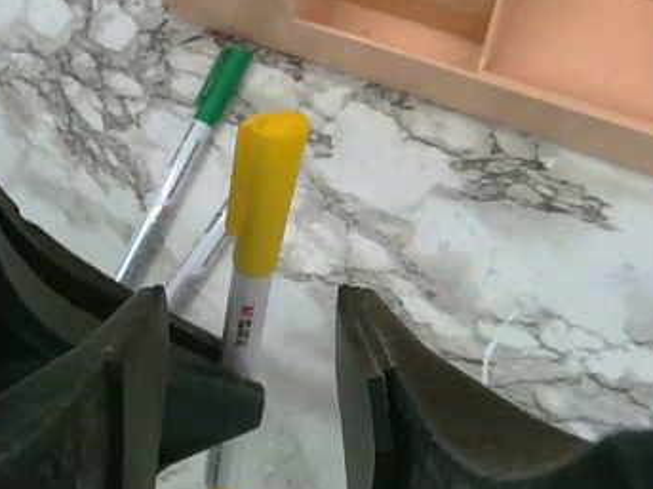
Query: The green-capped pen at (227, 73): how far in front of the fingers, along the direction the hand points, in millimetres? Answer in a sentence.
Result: The approach depth from the fingertips to the green-capped pen at (227, 73) is about 195 millimetres.
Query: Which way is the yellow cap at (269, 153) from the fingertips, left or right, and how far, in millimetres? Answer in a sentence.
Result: Measured left/right from the fingertips, the yellow cap at (269, 153) sits 4 millimetres to the right.
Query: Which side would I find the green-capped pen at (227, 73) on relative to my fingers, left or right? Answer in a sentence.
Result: In the photo, the green-capped pen at (227, 73) is found to the left of the gripper.
